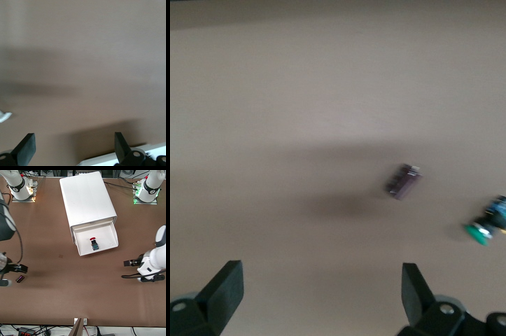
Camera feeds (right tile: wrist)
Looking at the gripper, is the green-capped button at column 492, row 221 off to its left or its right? Right, as far as I can tell.
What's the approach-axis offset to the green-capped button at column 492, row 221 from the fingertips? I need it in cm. 23.9 centimetres more.
